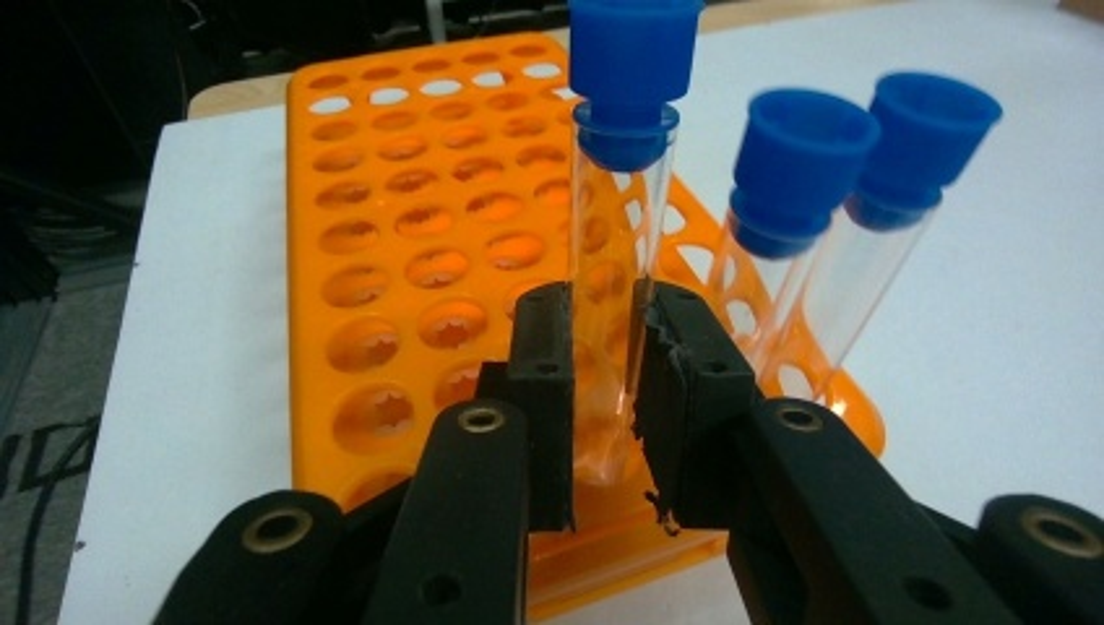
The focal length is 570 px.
The blue-capped tube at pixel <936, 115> doesn't move. Which way, right or left, does the orange rack at pixel <430, 126> need to travel in the image to reach it?
Answer: right
Given that the orange rack at pixel <430, 126> won't move, must the blue cap at pixel <811, 136> go left or right to reach it?
Answer: left
Robot gripper fingers open to 30 mm: is the blue cap at pixel <811, 136> narrow enough to fit between them? Write 1 for yes and 0 for no.
Answer: 1
Is the orange rack at pixel <430, 126> closer to the camera than the blue-capped tube? Answer closer if so, farther if not.
Answer: farther
With the camera as the reference point, is the orange rack at pixel <430, 126> farther or closer than the blue cap at pixel <811, 136>?
Answer: farther
